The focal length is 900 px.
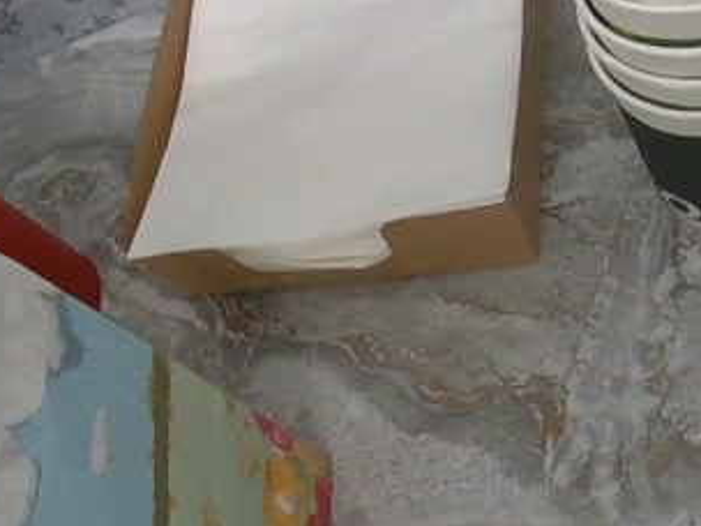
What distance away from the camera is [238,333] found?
489 mm

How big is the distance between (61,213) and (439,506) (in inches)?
13.07

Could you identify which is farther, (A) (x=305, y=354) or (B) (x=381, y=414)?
(A) (x=305, y=354)

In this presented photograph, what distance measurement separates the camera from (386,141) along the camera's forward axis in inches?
17.46

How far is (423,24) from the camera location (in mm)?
476

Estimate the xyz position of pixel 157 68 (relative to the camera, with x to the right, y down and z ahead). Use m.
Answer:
(-0.110, -0.110, 0.529)

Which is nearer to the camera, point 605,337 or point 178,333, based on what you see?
point 605,337

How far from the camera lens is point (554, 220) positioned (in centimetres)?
44.3

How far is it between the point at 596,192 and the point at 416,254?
92 millimetres

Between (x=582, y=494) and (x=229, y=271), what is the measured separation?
0.21 metres

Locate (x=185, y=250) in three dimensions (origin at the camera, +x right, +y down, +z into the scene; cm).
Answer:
(-8.2, -0.6, 45.3)

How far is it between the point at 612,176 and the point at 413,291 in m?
0.11

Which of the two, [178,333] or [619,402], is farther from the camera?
[178,333]

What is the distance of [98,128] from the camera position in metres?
0.61

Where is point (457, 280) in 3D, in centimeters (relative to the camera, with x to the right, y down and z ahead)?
(5.3, 0.9, 44.9)

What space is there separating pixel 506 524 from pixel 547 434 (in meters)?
0.04

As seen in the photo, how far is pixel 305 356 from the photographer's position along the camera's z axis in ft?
1.53

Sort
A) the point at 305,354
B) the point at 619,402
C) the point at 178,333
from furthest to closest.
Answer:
the point at 178,333
the point at 305,354
the point at 619,402

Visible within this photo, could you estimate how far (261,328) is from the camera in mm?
485

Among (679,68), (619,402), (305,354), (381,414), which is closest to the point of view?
(679,68)

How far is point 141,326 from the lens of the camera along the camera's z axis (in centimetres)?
52.0

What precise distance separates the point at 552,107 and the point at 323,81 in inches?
4.67

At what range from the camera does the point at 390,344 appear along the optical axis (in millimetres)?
448
